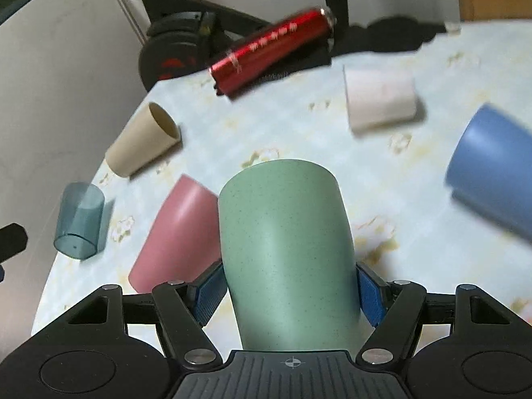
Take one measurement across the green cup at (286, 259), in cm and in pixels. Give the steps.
True span ≈ 5.5 cm
Edges: (222, 264), (353, 254)
Apparent span = √((353 − 222)² + (264 − 254)²) = 131 px
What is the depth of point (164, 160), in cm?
39.7
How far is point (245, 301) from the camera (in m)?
0.110
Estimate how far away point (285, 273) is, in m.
0.107
